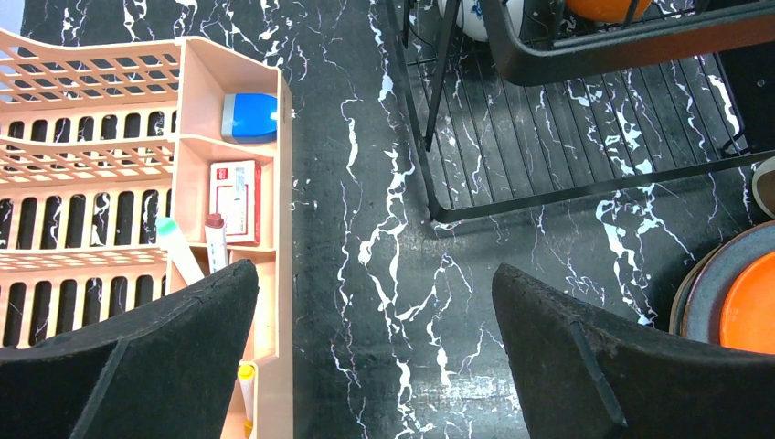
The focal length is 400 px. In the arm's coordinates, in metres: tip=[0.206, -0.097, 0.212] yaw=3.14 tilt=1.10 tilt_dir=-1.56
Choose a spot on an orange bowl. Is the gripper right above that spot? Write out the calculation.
Orange bowl: pixel (747, 328)
Where the gripper would land: (385, 295)
Gap right in the image ≈ 0.283 m
Gap up in the image ≈ -0.030 m
Image right, in the arm's axes = (cos(yaw), sin(yaw)) = (cos(3.14), sin(3.14)) = (-1.000, 0.002)
Image up, in the arm's axes = (-sin(yaw), cos(yaw)) = (-0.002, -1.000)
Move = gap right × image right + gap up × image up = 0.283 × (-1.000, 0.002) + (-0.030) × (-0.002, -1.000) = (-0.283, 0.031) m
Target = tip + move = (0.206, -0.097) + (-0.283, 0.031) = (-0.077, -0.066) m
Distance to move = √((-0.283)² + 0.031²) = 0.285 m
Lined up (within 0.02 m)? 0.285 ≥ 0.02, so no
